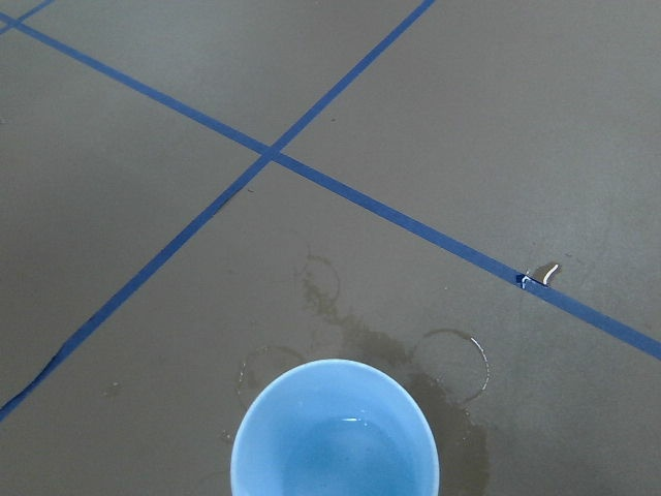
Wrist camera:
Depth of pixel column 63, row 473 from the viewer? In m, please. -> 0.262 meters
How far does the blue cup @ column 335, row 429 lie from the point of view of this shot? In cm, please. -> 24.6 centimeters
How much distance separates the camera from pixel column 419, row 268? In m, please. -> 0.308 meters
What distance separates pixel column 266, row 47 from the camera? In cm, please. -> 45.7 centimeters
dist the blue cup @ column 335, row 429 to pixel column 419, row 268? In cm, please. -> 11.5 centimeters
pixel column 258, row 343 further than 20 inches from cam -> Nope
